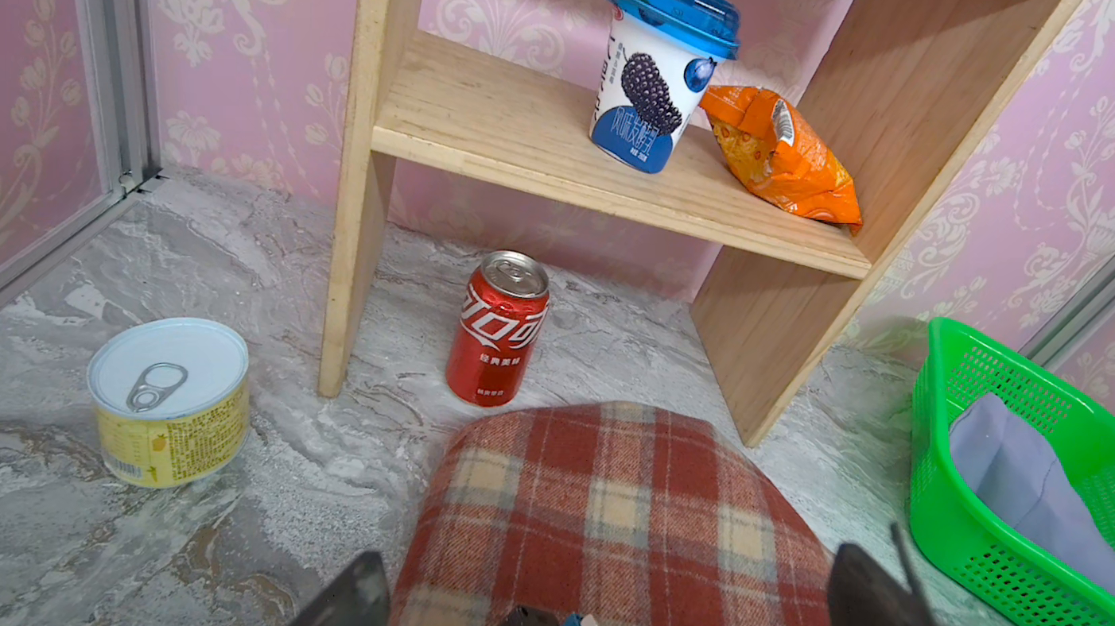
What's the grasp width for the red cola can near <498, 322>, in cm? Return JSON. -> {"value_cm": 5.9}
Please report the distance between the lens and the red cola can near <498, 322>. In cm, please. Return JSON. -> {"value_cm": 40.1}
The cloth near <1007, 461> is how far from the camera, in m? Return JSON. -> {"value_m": 0.515}
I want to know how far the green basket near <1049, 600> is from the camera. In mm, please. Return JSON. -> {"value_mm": 442}
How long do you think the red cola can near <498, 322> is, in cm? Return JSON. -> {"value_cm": 12.2}
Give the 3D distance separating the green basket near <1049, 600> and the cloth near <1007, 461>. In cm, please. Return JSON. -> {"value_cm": 11.2}
